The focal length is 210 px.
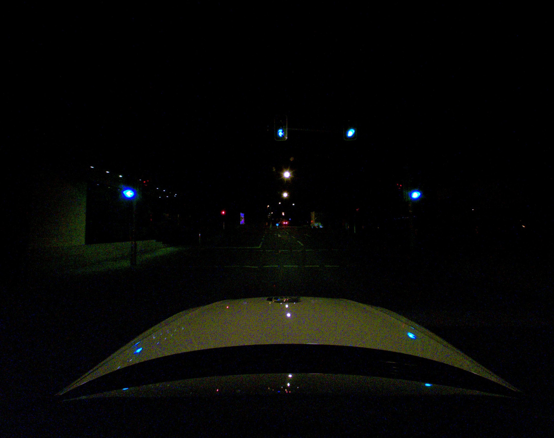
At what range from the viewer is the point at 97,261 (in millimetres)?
7471

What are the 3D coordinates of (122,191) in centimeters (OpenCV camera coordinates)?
(-596, -98, 780)

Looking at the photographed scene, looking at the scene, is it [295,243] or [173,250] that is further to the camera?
[295,243]

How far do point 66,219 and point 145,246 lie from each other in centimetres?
386

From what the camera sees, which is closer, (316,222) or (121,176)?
(121,176)

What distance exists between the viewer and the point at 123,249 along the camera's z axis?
869 cm

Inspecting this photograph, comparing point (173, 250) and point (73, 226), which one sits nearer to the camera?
point (73, 226)

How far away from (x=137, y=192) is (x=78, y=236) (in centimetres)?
220

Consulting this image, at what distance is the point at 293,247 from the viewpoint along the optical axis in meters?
12.1

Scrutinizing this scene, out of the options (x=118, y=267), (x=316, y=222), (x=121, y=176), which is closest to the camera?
(x=118, y=267)

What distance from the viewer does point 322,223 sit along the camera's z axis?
3123cm

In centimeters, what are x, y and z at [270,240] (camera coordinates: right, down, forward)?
(-87, 180, 1652)

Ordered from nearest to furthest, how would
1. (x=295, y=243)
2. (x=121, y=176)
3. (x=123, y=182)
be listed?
(x=121, y=176) < (x=123, y=182) < (x=295, y=243)

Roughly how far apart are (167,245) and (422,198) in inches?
1187

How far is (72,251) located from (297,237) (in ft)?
49.6

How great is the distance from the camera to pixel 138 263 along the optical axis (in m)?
7.57

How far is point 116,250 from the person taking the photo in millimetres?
8352

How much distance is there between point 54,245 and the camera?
609 cm

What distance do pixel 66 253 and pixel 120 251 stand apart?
213 centimetres

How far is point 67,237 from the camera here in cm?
648

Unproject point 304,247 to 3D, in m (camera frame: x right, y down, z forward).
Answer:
(1.39, 1.69, 12.15)

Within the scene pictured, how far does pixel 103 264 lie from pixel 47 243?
5.54ft

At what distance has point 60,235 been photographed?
6.27m
